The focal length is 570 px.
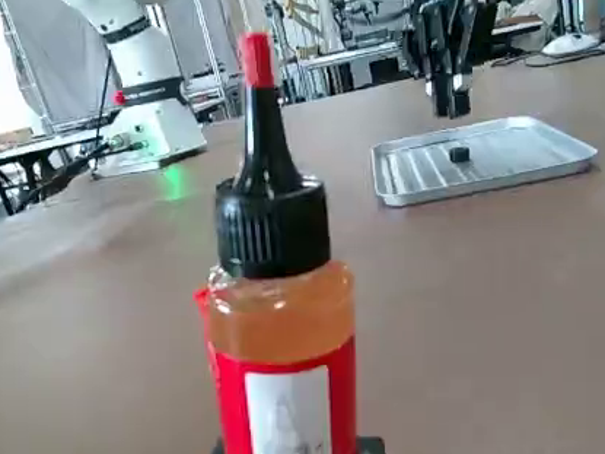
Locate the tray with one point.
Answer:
(522, 161)

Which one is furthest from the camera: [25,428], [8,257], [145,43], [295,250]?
[145,43]

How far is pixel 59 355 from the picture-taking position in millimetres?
373

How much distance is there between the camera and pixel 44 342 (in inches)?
15.78

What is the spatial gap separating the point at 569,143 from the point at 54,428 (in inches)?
19.23

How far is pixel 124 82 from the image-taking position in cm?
110.3

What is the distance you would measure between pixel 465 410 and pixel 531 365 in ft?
0.14

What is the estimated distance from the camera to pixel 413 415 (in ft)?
0.75

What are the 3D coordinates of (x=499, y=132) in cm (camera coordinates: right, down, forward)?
(24.4, -11.7, 69.3)

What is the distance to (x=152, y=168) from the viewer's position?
3.619ft

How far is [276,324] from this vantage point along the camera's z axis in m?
0.11

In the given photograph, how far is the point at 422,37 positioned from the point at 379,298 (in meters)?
0.28

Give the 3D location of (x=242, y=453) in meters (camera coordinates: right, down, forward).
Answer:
(-0.012, 0.048, 0.117)

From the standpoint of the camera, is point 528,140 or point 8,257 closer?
point 528,140

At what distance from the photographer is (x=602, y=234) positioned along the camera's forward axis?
1.152 ft

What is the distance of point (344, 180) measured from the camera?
65.2cm

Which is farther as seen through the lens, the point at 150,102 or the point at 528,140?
the point at 150,102

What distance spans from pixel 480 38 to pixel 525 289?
284 mm
